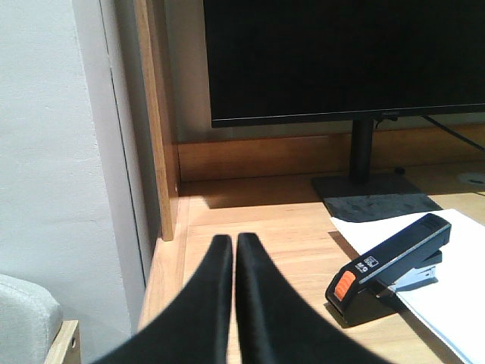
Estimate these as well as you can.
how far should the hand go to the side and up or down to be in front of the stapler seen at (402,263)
right: 170 mm; down: 156 mm

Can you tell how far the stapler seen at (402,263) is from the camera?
375 mm

